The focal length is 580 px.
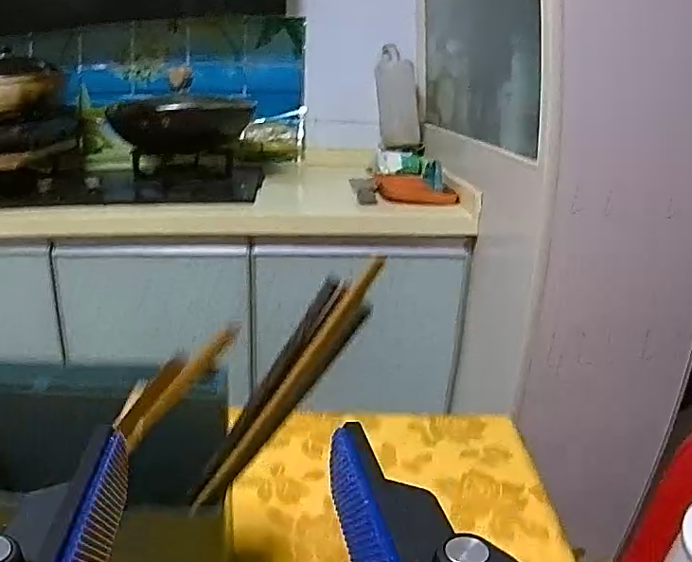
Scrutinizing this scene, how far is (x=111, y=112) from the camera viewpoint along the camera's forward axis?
1073 millimetres

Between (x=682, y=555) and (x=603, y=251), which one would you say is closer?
(x=682, y=555)

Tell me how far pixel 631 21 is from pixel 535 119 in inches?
7.85

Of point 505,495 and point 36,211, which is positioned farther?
point 36,211

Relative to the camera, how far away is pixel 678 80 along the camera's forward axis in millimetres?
672

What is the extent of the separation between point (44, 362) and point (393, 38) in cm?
132.5

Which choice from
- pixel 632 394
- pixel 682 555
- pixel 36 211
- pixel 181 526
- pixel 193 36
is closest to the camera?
pixel 181 526

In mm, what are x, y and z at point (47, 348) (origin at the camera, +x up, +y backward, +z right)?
(-130, -1008, -566)

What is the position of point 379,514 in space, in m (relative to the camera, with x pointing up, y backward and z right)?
(-0.038, -0.092, 0.007)

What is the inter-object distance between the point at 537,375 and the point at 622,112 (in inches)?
14.77

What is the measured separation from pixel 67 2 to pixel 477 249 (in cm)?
108.8

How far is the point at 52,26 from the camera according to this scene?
119.4 cm

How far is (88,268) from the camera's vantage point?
0.96 m

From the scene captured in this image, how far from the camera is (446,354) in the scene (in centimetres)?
107.8

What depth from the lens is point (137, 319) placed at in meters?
1.00

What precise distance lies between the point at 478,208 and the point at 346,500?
3.025 feet

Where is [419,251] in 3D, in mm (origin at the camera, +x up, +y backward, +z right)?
(51, -1007, 129)

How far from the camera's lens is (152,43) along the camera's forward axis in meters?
1.35

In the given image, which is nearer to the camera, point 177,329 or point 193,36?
point 177,329

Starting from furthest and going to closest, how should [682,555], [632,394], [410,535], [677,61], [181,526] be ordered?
[632,394], [677,61], [682,555], [181,526], [410,535]

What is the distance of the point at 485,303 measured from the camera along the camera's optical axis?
956 mm

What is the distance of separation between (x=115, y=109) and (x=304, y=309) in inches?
21.38

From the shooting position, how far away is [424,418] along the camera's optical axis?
22.94 inches
